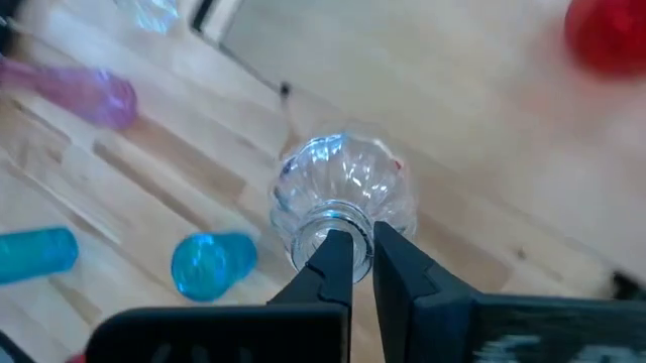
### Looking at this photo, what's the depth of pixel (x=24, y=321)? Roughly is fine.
0.49 m.

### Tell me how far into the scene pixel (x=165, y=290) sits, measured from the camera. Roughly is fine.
0.44 m.

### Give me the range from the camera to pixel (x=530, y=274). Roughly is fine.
0.34 m.

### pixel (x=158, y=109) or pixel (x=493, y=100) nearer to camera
Pixel (x=493, y=100).

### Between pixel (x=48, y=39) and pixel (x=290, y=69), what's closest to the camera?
Pixel (x=290, y=69).

